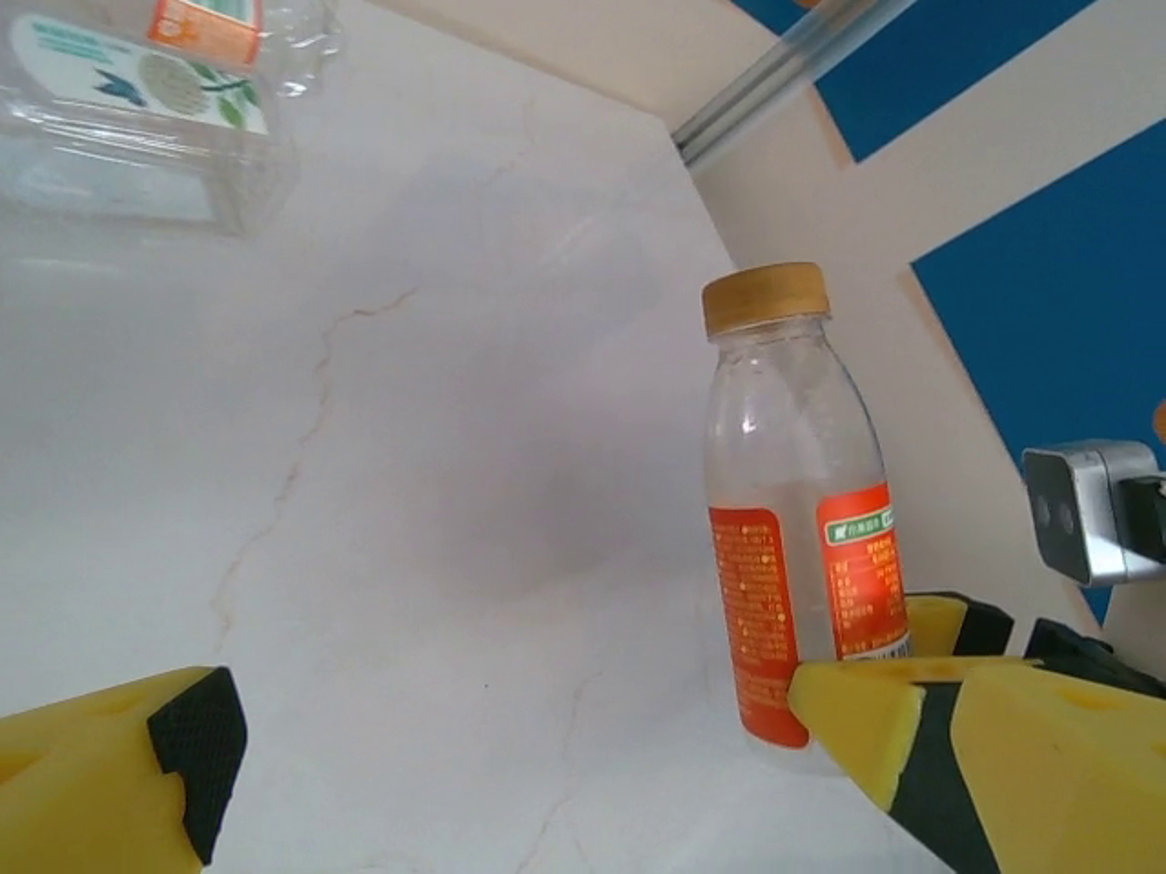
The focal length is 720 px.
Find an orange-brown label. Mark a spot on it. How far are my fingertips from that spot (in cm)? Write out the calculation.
Where the fingertips would meet: pixel (596, 702), depth ~ 9.4 cm
Orange-brown label: pixel (747, 536), depth ~ 22.2 cm
Ahead = object depth - fingertip depth = 22.2 - 9.4 = 12.8 cm
Right of the fingertips ~ 4.9 cm
Down from the fingertips ~ -0.4 cm
Distance = sqrt(ahead**2 + right**2 + down**2) = sqrt(12.8**2 + 4.9**2 + (-0.4)**2) = 13.7 cm
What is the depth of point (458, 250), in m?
0.417
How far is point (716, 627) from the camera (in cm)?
44.1
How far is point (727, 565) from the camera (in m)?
0.231
